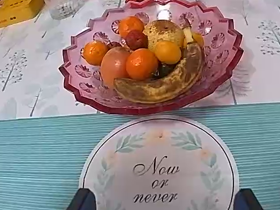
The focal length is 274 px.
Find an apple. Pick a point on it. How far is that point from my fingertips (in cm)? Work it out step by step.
Where the fingertips would meet: pixel (166, 196), depth ≈ 12.9 cm
Apple: pixel (114, 63), depth ≈ 39.1 cm
Forward = object depth - fingertip depth = 39.1 - 12.9 = 26.2 cm
Right of the fingertips ≈ -7.4 cm
Down from the fingertips ≈ -12.1 cm
Straight-line distance = √(forward² + right² + down²) = √(26.2² + (-7.4)² + (-12.1)²) = 29.8 cm
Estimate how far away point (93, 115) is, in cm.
41.5
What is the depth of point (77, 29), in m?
0.576
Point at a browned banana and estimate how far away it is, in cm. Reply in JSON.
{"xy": [158, 86], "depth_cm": 36.7}
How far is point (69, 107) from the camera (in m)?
0.431
